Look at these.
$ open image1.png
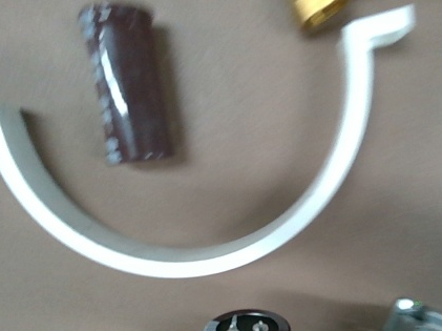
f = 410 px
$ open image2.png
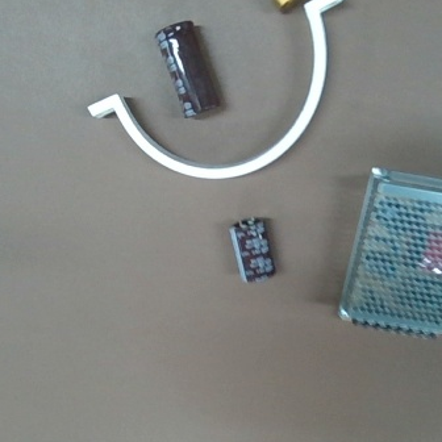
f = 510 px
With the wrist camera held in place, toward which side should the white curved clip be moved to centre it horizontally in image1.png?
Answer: Right
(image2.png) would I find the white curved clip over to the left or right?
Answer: Right
